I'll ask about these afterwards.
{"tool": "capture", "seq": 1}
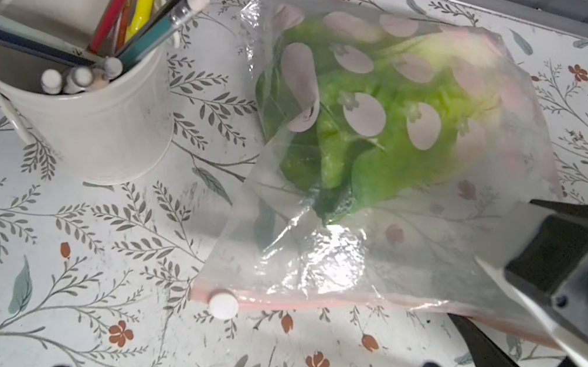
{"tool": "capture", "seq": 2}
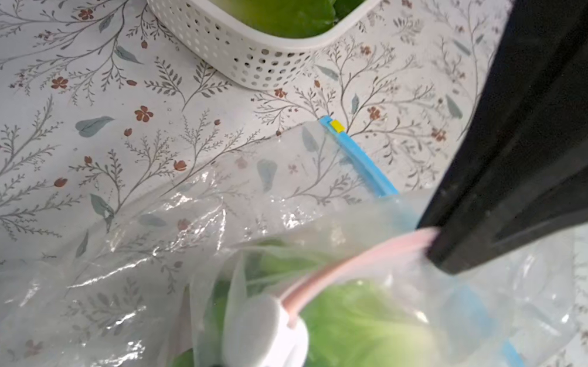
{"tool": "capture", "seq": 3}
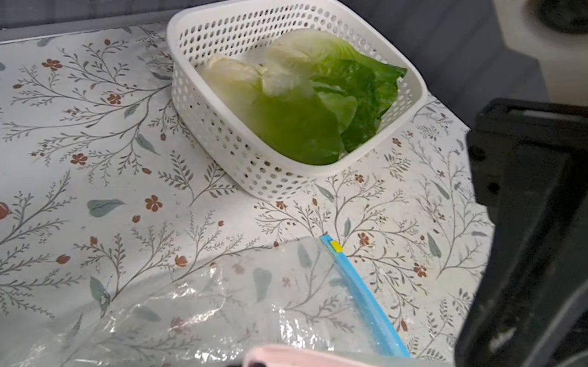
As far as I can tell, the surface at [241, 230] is sixteen inches from the camera.
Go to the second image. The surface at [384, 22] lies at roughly twenty inches from the camera.
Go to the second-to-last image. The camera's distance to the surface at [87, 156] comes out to twelve inches.
